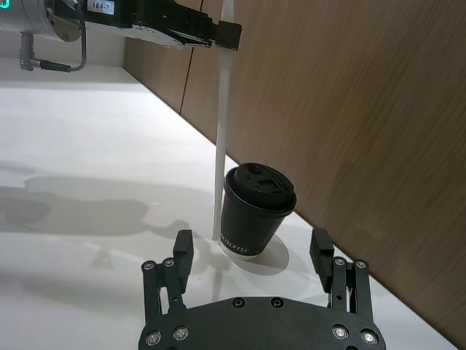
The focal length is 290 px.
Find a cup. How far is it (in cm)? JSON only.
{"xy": [259, 198], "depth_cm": 31.3}
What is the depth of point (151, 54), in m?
0.78
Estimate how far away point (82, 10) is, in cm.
21.4
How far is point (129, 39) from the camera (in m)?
0.86
